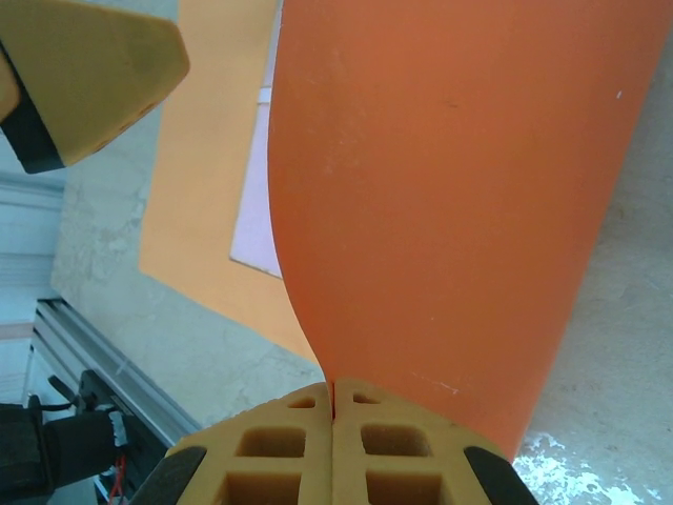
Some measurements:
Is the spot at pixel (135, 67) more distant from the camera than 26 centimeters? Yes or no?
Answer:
no
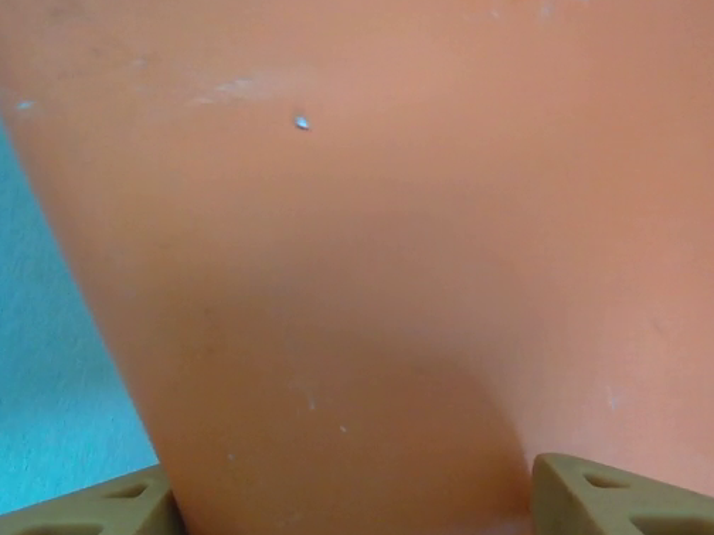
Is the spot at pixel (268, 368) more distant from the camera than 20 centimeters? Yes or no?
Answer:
no
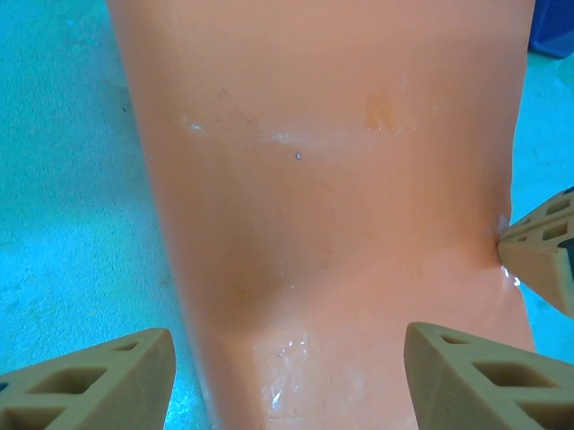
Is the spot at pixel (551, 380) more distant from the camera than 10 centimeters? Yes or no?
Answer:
no
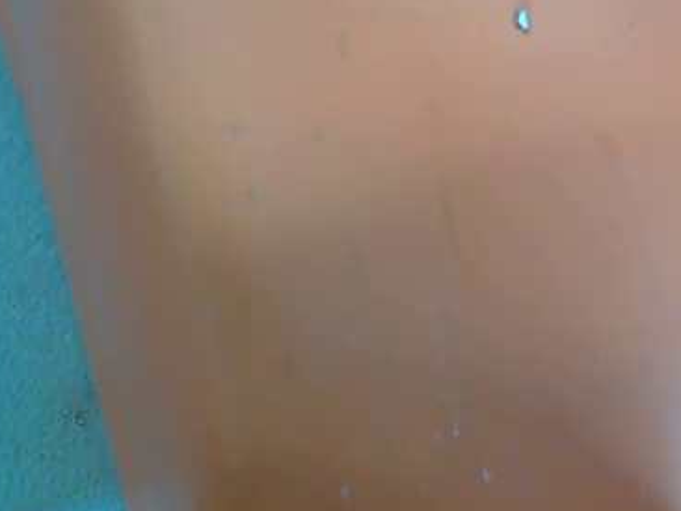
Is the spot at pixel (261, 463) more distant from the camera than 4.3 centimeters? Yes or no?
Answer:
yes
